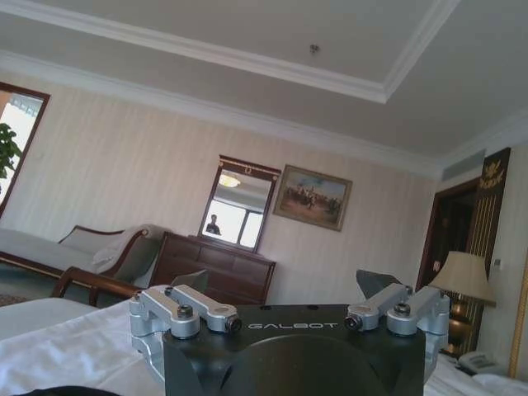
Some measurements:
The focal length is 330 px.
Based on this photo, what's the distance between the dark wooden dresser located at [241, 274] and the white bed linen located at [85, 351]? Tell me briefly.
Answer:
Roughly 2.41 m in a straight line.
Compute the depth of the gilt-framed painting located at [312, 197] in camera coordinates. Tell me briefly.
Answer:
It's 3.69 m away.
Not the length, the width: how wide is the gilt-framed painting located at [312, 197]? Tell me briefly.
Answer:
Probably around 0.77 m.
Determine whether the white bed linen located at [85, 351] or the dark wooden dresser located at [241, 274] is closer to the camera. Tell me briefly.
Answer:
The white bed linen is closer to the camera.
